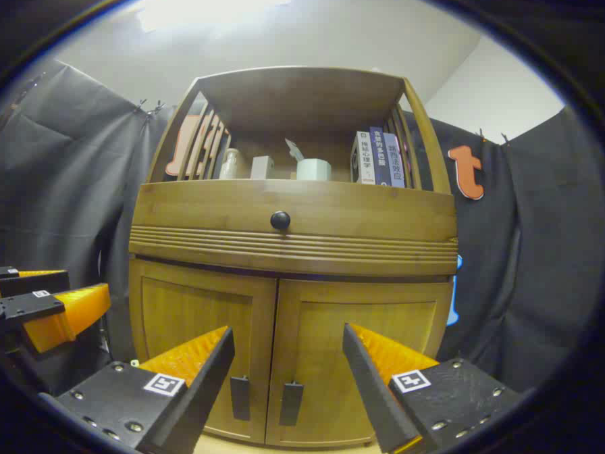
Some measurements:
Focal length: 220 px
Prompt: At what distance from the camera does the shoe cabinet at (293, 261) appear?
Response: 0.255 metres

Prompt: The spot at (236, 225) — depth?
Response: 0.269 metres

Prompt: please estimate depth for the spot at (337, 154)
Response: 0.698 metres

Prompt: Next: the spot at (461, 239) or the spot at (397, 295), which is closer to the camera?
Response: the spot at (397, 295)

Prompt: dist the spot at (397, 295) to the shoe cabinet at (293, 261)?
Response: 0.145 metres

